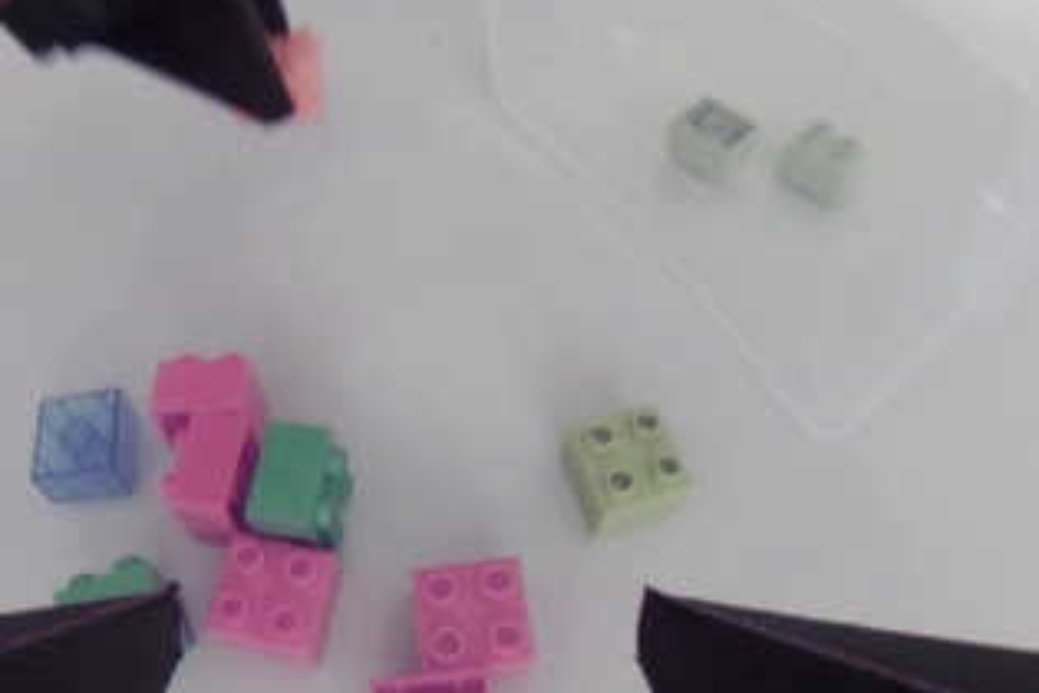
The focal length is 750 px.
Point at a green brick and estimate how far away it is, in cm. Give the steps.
Position in the image: (628, 470)
Opposite edges: (574, 485), (677, 449)
Span in pixels = sqrt((677 - 574)^2 + (485 - 449)^2) = 109 px
Actual span ≈ 3.4 cm
Distance from the camera = focal length * actual span / span in pixels = 750 * 3.4 / 109 = 23.4 cm
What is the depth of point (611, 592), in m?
0.222
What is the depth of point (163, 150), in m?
0.340
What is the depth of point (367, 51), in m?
0.375
